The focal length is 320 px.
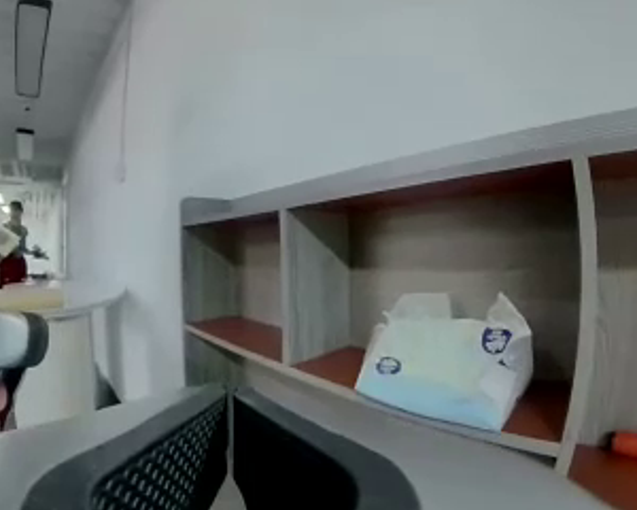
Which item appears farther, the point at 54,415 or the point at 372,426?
the point at 54,415

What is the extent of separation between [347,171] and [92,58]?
9.230ft

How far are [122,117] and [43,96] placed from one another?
2.037 m

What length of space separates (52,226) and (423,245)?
4973 millimetres

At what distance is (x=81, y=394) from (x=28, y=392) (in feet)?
0.570

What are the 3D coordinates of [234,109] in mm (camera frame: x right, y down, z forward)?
(-191, -353, 708)

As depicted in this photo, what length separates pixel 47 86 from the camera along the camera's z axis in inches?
82.51

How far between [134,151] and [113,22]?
142.0cm

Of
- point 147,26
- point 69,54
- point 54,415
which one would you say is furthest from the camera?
point 69,54

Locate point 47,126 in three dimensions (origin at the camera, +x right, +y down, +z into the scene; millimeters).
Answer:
(-3217, -1559, 2793)

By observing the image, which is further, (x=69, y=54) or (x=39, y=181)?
(x=39, y=181)

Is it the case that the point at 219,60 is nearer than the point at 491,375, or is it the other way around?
the point at 491,375

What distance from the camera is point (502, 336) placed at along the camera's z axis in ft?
0.887

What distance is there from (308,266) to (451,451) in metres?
0.311

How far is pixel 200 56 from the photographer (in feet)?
2.712

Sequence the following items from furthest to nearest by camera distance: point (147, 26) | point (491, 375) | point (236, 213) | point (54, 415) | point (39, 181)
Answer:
point (39, 181)
point (147, 26)
point (54, 415)
point (236, 213)
point (491, 375)

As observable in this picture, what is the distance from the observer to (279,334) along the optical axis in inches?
22.15

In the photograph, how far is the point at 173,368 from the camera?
978 mm

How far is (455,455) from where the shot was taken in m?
0.395

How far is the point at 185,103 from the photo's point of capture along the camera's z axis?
0.894m

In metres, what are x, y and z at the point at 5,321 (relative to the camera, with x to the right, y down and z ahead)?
(-0.114, 0.029, 0.084)

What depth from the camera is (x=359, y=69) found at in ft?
1.562

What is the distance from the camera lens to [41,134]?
295.0 cm
